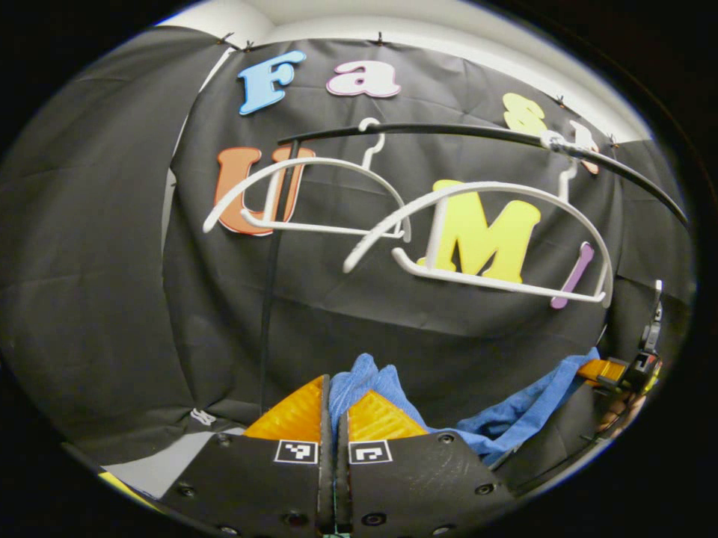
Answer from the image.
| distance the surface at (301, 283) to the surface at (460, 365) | 57.4 centimetres |
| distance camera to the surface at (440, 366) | 65.5 centimetres |
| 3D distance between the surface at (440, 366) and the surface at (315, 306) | 43.6 centimetres |
